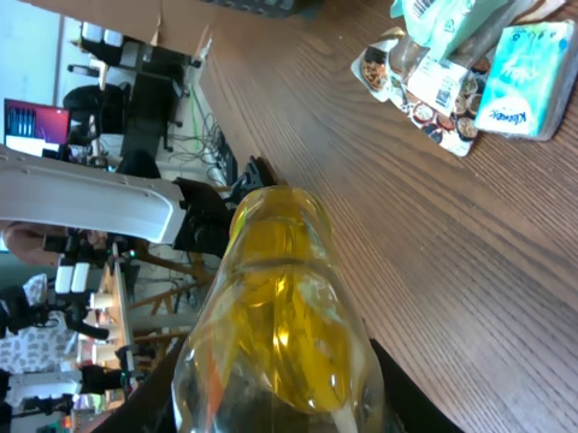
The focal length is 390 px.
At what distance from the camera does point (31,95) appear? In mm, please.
Around 3780 millimeters.
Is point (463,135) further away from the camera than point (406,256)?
No
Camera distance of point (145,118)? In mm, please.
The camera is 3790 millimeters from point (145,118).
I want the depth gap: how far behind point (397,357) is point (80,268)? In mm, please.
That's about 998 millimeters.
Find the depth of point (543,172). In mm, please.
275 millimeters, roughly.
